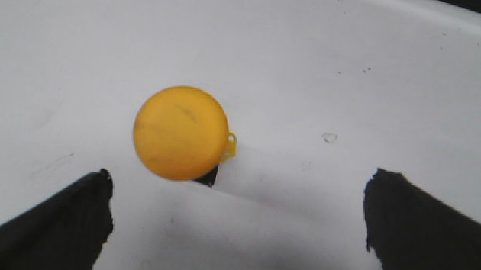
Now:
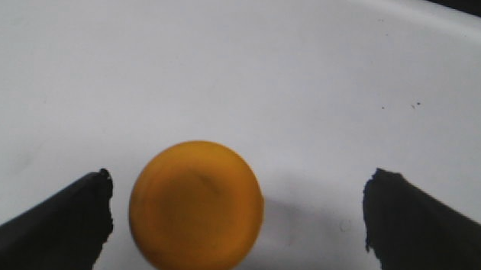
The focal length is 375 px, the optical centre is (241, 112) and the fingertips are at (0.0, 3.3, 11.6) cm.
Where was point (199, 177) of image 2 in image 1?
[182, 109]
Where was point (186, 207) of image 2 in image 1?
[173, 130]
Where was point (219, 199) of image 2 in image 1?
[196, 124]
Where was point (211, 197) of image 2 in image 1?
[190, 124]
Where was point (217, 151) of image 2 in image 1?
[195, 92]
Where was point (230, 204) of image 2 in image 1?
[205, 128]
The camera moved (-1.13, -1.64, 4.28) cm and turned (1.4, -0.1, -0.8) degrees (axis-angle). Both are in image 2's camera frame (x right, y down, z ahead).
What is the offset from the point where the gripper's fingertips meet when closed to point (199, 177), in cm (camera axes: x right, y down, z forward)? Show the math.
Match in image 1: (182, 109)
Lens distortion: small
Corrected for the turn = (182, 109) rotated by (-1.4, 0.1, 0.8) degrees = (183, 117)
Shift in y = 117 − 177 = -60 px
Pixels from centre = 117 − 112 = 5 px
Depth = (focal length × move down − pixels from centre × move ahead) ÷ shift = (375 × (-1.64) − 5 × 4.28) ÷ (-60) = (-615 − 21.4) ÷ (-60) = -636.4 ÷ (-60) = 10.6 cm
Right of the camera = (x − centre x) × depth ÷ focal length = (199 − 241) × 10.6 ÷ 375 = -1.2 cm
Down from the camera = (y − centre y) × depth ÷ focal length = (177 − 112) × 10.6 ÷ 375 = 1.8 cm
From the fingertips = (right, down, depth) − fingertips = (-1.2, 1.8, 10.6) − (0.0, 3.3, 11.6) = (-1.2, -1.5, -1.0) cm
Would closing now pinch that exact spot? maybe
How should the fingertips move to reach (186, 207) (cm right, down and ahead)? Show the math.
Match in image 1: (173, 130)
Lens distortion: small
Corrected for the turn = (173, 130) rotated by (-1.4, 0.1, 0.8) degrees = (173, 138)
Shift in y = 138 − 207 = -69 px
Pixels from centre = 138 − 112 = 26 px
Depth = (focal length × move down − pixels from centre × move ahead) ÷ shift = (375 × (-1.64) − 26 × 4.28) ÷ (-69) = (-615 − 111.28) ÷ (-69) = -726.28 ÷ (-69) = 10.5 cm
Right of the camera = (x − centre x) × depth ÷ focal length = (186 − 241) × 10.5 ÷ 375 = -1.5 cm
Down from the camera = (y − centre y) × depth ÷ focal length = (207 − 112) × 10.5 ÷ 375 = 2.7 cm
From the fingertips = (right, down, depth) − fingertips = (-1.5, 2.7, 10.5) − (0.0, 3.3, 11.6) = (-1.5, -0.6, -1.1) cm
Would closing now pinch that exact spot? yes
